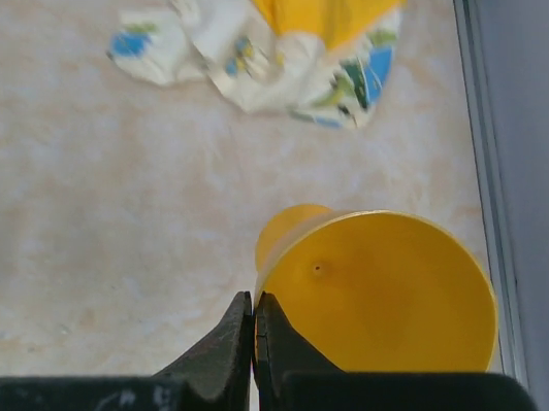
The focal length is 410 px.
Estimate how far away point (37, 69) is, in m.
0.424
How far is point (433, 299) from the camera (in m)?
0.158
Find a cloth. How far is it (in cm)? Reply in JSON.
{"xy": [213, 34], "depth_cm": 38.2}
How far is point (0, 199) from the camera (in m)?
0.403
